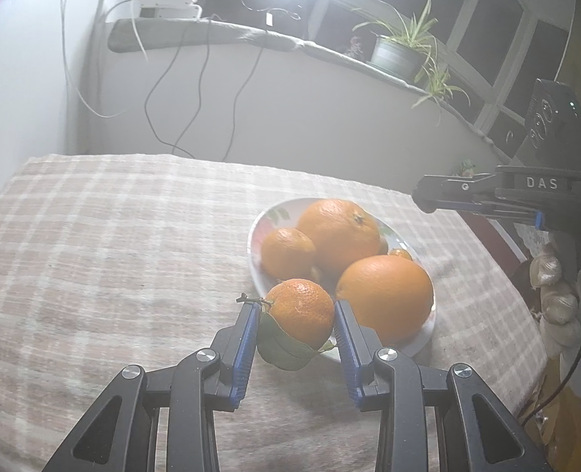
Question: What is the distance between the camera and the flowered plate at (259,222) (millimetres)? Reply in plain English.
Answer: 211 millimeters or so.

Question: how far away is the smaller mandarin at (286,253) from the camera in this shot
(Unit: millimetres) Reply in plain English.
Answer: 169 millimeters.

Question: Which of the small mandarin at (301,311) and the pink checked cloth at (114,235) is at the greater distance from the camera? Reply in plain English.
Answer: The pink checked cloth lies farther out.

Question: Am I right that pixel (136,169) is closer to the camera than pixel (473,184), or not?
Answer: no

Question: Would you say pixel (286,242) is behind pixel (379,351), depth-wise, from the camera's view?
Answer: yes

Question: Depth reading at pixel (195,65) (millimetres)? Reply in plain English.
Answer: It's roughly 416 millimeters from the lens.

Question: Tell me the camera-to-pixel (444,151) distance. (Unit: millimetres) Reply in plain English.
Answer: It's about 751 millimeters away.

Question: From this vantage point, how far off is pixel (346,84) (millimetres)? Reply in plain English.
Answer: Maybe 538 millimeters.

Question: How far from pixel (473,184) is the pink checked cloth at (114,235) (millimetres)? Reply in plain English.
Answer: roughly 288 millimeters

